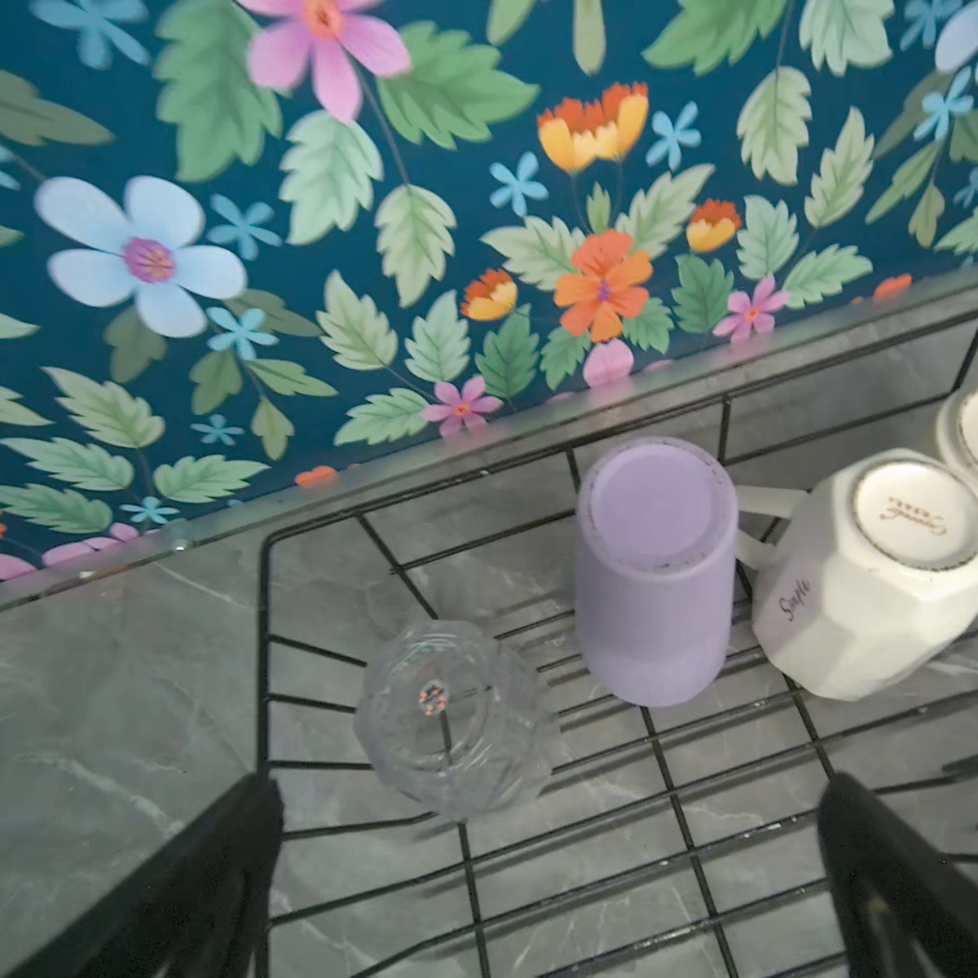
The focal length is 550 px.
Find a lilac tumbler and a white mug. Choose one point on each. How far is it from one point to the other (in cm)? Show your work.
Lilac tumbler: pixel (660, 504), depth ≈ 20.6 cm
White mug: pixel (878, 575), depth ≈ 20.4 cm
Difference in the image plane ≈ 8.5 cm
Depth difference = 20.6 - 20.4 = 0.2 cm
Straight-line distance = √(difference in the image plane² + depth difference²) = √(8.5² + 0.2²) = 8.5 cm
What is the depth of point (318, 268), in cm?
31.3
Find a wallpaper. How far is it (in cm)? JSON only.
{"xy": [198, 249], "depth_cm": 28.8}
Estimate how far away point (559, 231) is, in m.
0.337
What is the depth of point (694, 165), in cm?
33.0
